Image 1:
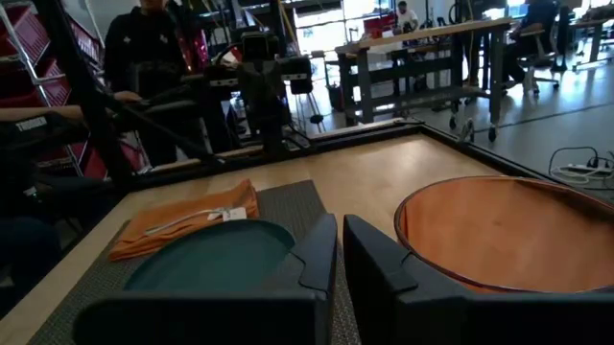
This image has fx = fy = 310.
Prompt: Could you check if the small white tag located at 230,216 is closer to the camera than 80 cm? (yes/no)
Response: Yes.

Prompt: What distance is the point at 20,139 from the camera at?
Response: 70.5 cm.

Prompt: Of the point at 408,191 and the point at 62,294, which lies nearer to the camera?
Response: The point at 62,294.

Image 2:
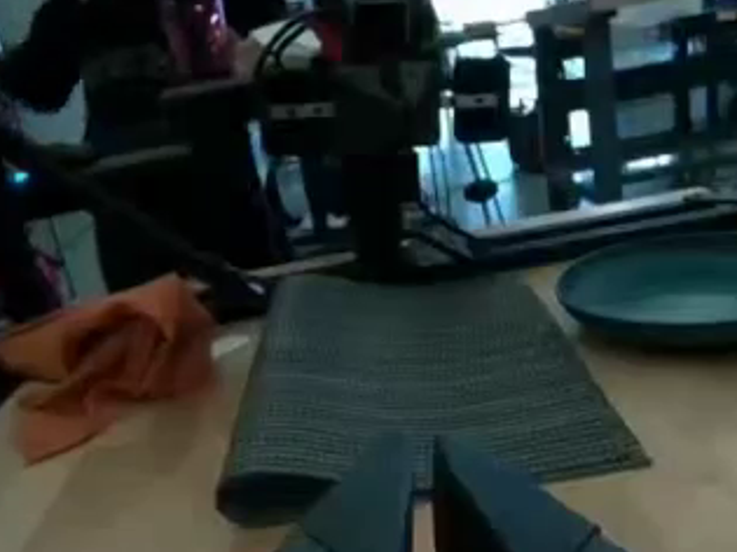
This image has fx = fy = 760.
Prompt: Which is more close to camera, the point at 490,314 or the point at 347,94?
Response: The point at 347,94.

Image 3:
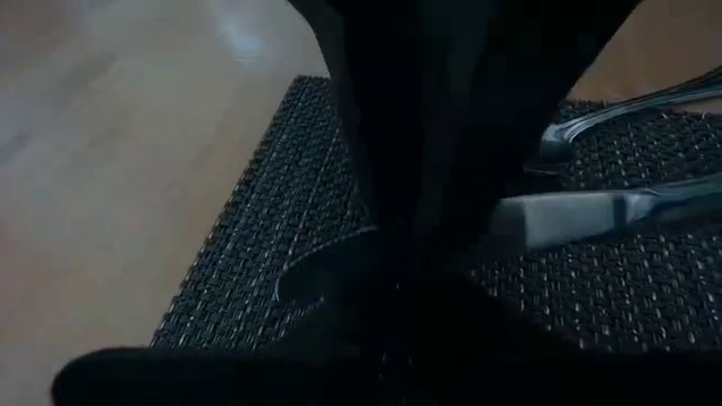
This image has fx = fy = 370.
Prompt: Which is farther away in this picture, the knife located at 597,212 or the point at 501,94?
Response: The knife located at 597,212.

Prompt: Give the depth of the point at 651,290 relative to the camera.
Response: 11.2 cm.

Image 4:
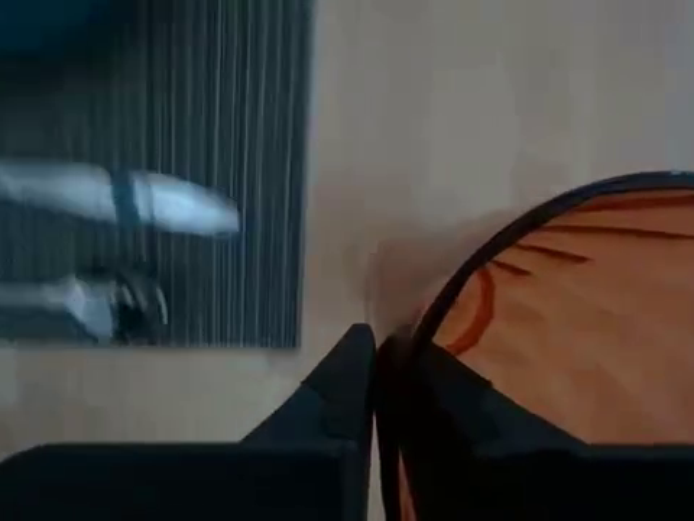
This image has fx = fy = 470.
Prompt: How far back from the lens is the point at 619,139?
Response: 25.3 cm.

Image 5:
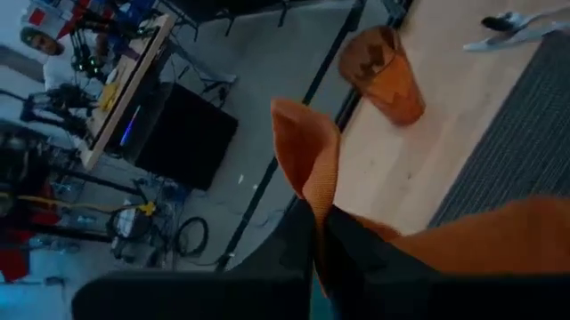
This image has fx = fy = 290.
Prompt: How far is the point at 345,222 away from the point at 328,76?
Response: 207.8 cm.

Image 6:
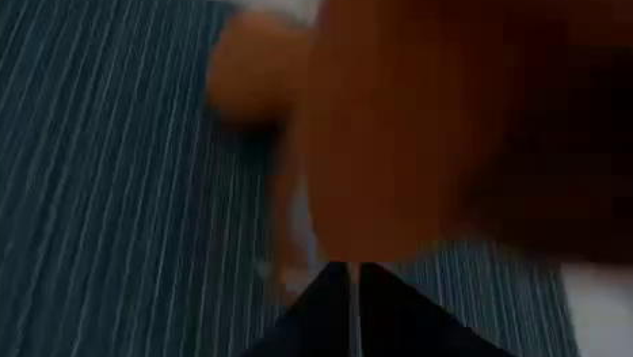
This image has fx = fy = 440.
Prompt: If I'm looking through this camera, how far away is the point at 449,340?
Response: 6.4 cm.

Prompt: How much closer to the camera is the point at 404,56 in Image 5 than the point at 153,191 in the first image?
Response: 34.7 cm.

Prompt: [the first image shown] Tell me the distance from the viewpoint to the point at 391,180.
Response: 57.8 cm.

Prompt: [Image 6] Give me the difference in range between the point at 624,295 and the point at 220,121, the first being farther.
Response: 5.9 cm.

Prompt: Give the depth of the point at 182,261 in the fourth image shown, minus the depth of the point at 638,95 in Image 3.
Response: 8.3 cm.

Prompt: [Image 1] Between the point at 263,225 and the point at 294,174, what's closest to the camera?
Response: The point at 263,225.

